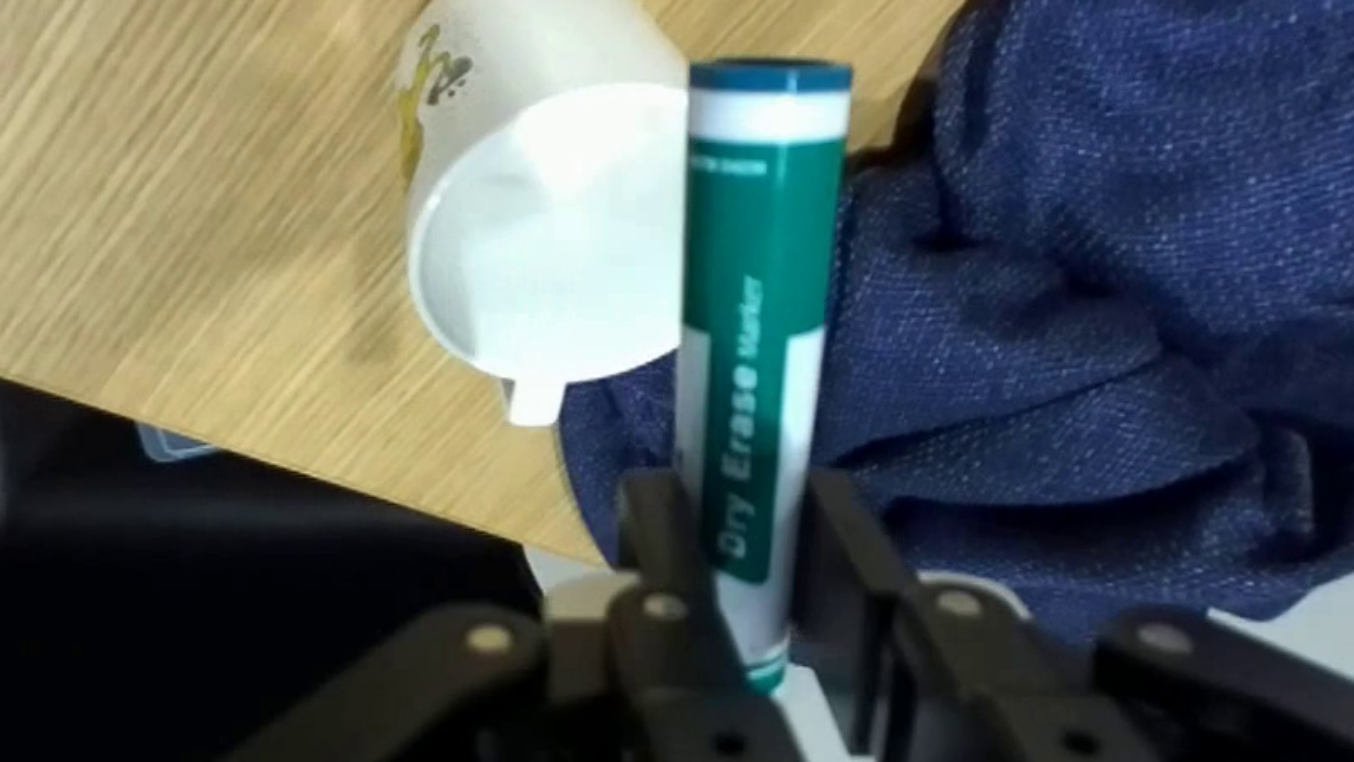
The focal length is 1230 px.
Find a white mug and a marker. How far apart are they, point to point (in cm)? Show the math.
White mug: pixel (551, 230), depth ≈ 29.4 cm
Marker: pixel (762, 279), depth ≈ 14.3 cm
Difference across the image ≈ 3.5 cm
Depth difference = 29.4 − 14.3 = 15.1 cm
Total distance = √(difference across the image² + depth difference²) = √(3.5² + 15.1²) = 15.5 cm
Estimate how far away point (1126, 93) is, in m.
0.370
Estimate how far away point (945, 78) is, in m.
0.382
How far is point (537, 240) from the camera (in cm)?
29.5
